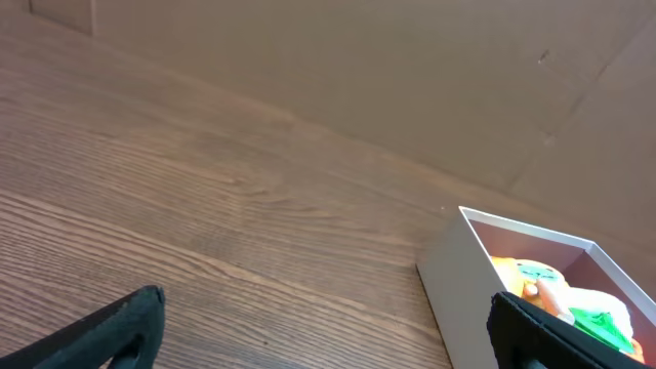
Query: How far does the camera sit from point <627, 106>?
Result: 548 millimetres
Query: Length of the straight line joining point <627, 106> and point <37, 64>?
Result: 898 millimetres
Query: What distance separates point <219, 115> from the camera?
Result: 511 millimetres
